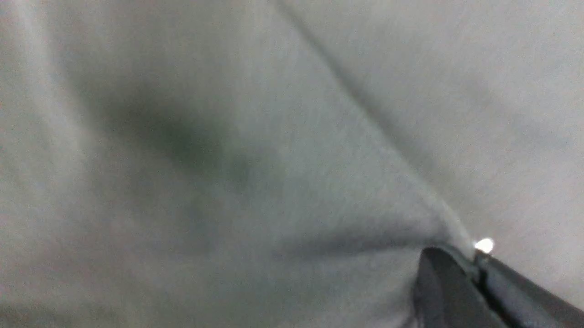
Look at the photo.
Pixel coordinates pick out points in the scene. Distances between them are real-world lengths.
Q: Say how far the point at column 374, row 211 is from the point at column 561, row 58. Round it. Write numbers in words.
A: Eight centimetres
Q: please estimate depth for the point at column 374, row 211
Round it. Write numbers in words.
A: Fourteen centimetres
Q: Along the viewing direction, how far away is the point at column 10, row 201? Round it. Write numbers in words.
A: Fourteen centimetres
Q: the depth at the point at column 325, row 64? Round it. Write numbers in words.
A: Thirteen centimetres
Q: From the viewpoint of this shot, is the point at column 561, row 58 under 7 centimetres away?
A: No
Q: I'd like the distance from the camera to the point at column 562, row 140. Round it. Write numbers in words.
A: Fourteen centimetres
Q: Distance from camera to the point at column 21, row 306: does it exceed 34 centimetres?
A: No
